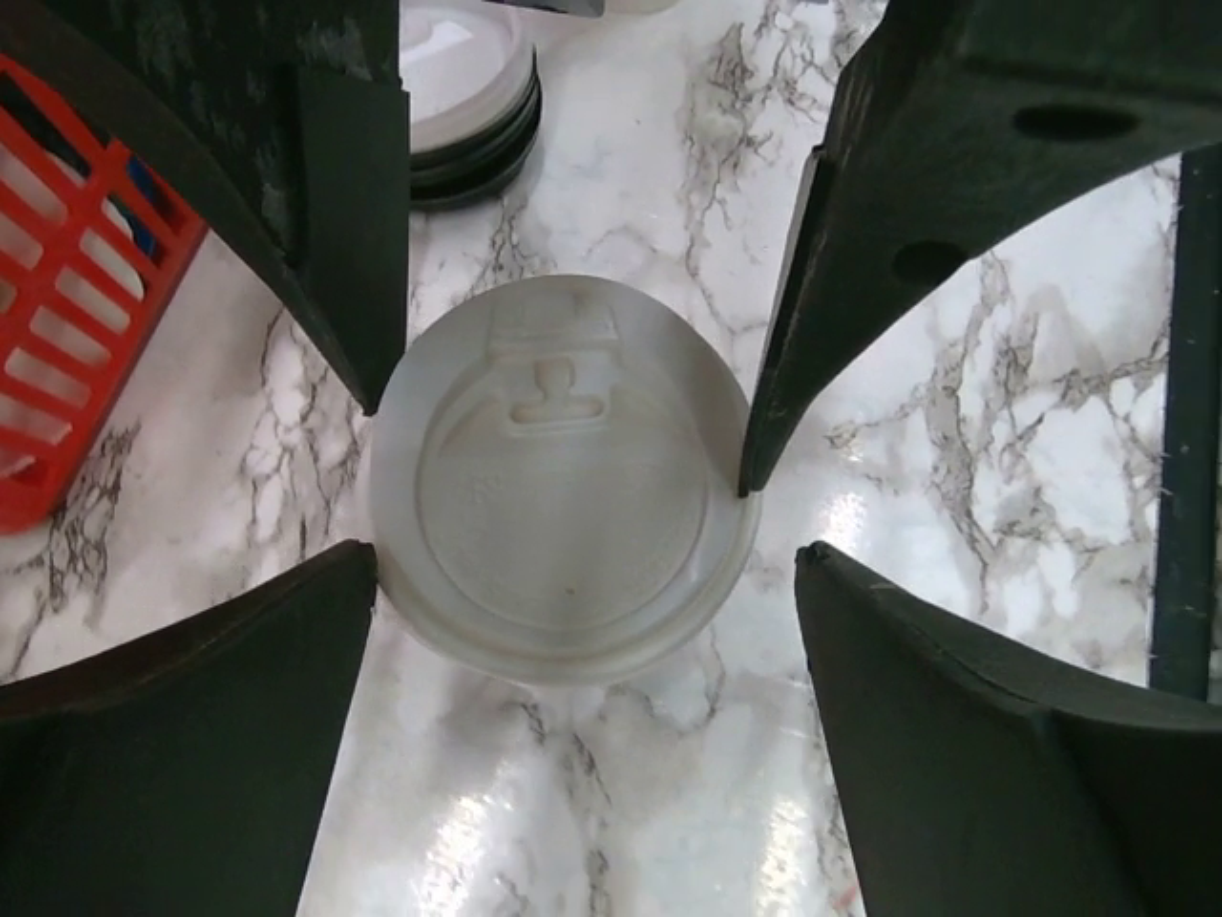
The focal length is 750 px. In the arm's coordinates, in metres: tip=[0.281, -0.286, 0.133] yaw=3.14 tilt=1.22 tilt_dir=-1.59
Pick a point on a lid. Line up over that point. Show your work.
Lid: pixel (566, 530)
Spot straight below the gripper: (584, 561)
Error right in the picture ≈ -0.003 m
Error up in the picture ≈ 0.007 m
Picture right, in the arm's axes = (cos(yaw), sin(yaw)) = (cos(3.14), sin(3.14)) = (-1.000, 0.002)
Picture up, in the arm's axes = (-sin(yaw), cos(yaw)) = (-0.002, -1.000)
Move = error right × picture right + error up × picture up = -0.003 × (-1.000, 0.002) + 0.007 × (-0.002, -1.000) = (0.003, -0.007) m
Goal = tip + move = (0.281, -0.286) + (0.003, -0.007) = (0.284, -0.293) m
Distance to move = √(0.003² + (-0.007)²) = 0.008 m
Lined up before moving (within 0.02 m)? 0.008 < 0.02, so yes
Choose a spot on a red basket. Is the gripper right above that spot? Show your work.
Red basket: pixel (96, 247)
Spot straight below the gripper: (584, 561)
Error right in the picture ≈ -0.158 m
Error up in the picture ≈ 0.116 m
Picture right, in the arm's axes = (cos(yaw), sin(yaw)) = (cos(3.14), sin(3.14)) = (-1.000, 0.002)
Picture up, in the arm's axes = (-sin(yaw), cos(yaw)) = (-0.002, -1.000)
Move = error right × picture right + error up × picture up = -0.158 × (-1.000, 0.002) + 0.116 × (-0.002, -1.000) = (0.158, -0.116) m
Goal = tip + move = (0.281, -0.286) + (0.158, -0.116) = (0.439, -0.402) m
Distance to move = √(0.158² + (-0.116)²) = 0.196 m
Lined up (within 0.02 m)? 0.196 ≥ 0.02, so no
